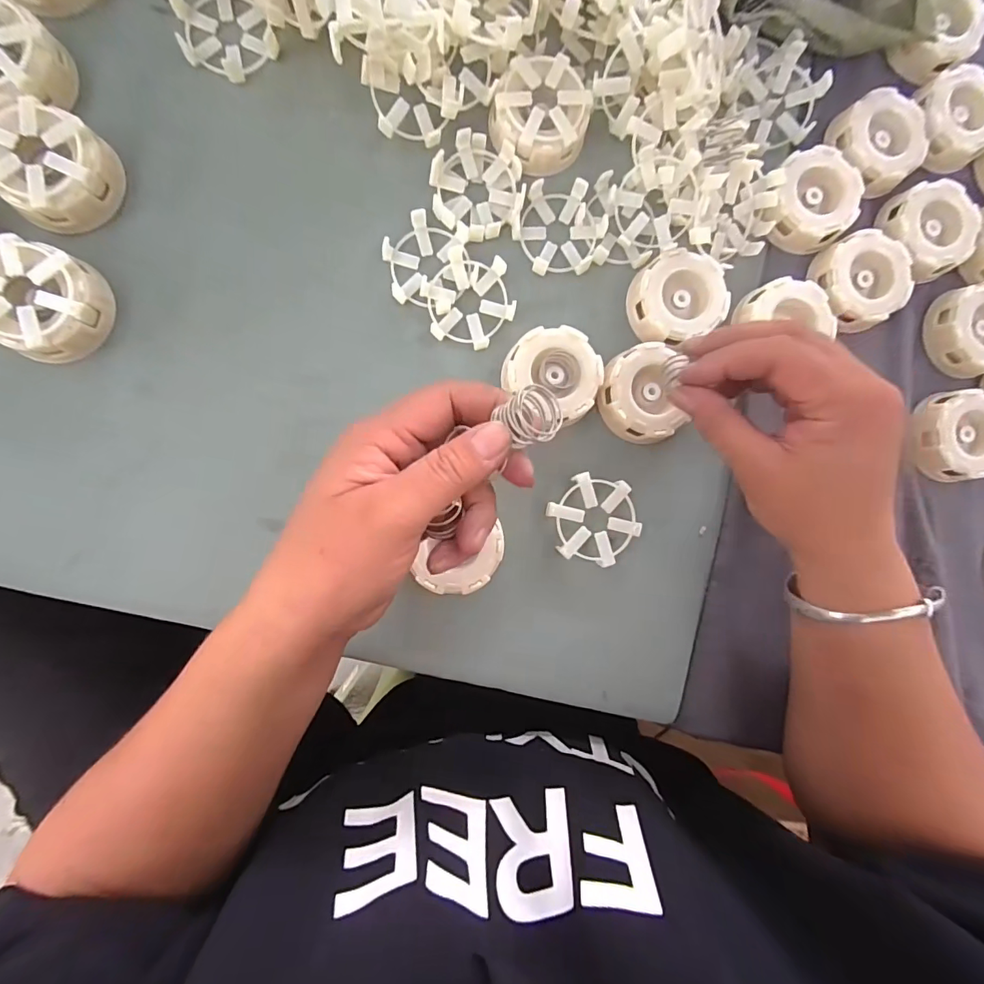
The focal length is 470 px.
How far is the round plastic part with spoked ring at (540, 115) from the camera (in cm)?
29.5
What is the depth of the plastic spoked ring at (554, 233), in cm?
30.3
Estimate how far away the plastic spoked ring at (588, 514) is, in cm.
30.6
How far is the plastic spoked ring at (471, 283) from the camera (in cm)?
29.9
